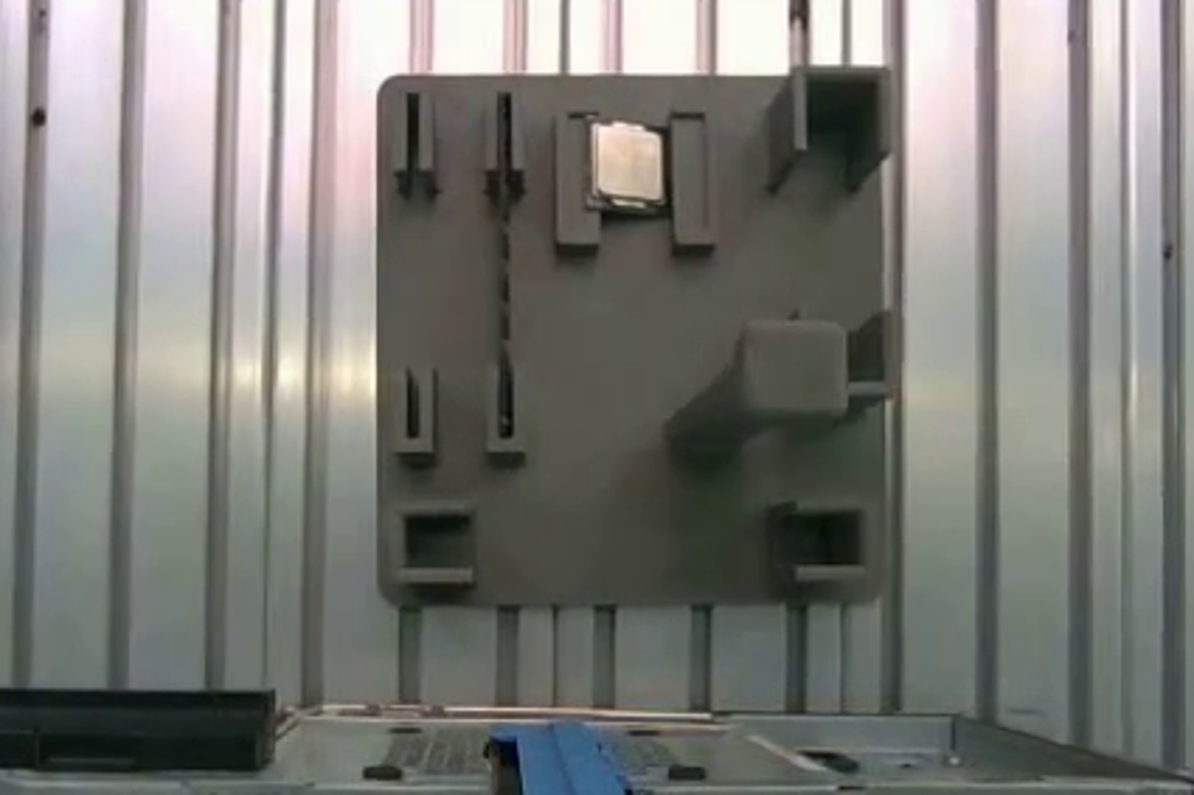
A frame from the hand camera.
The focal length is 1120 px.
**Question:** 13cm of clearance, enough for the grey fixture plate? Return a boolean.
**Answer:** false

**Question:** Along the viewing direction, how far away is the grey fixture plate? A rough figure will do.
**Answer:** roughly 45cm

